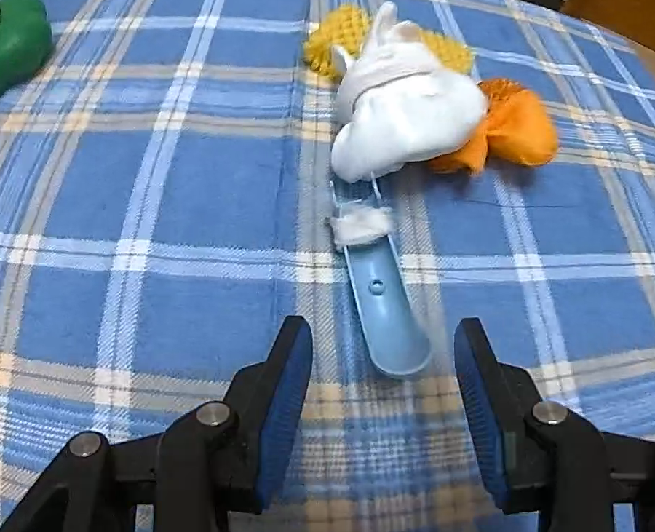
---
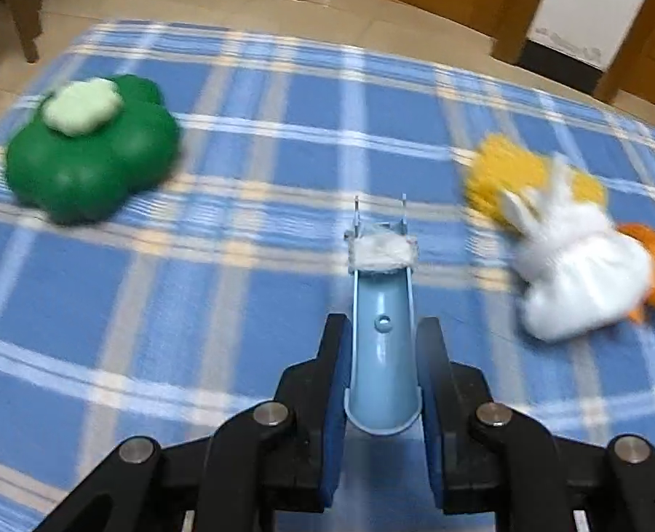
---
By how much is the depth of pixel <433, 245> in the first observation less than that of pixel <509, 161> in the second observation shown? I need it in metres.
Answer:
0.054
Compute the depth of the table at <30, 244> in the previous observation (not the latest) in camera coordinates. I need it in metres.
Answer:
0.146
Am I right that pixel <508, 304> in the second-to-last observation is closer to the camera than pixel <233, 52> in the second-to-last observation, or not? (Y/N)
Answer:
Y.
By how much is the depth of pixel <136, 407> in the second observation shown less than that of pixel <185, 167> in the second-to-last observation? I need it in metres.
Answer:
0.027
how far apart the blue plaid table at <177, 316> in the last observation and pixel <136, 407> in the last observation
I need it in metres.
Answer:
0.040
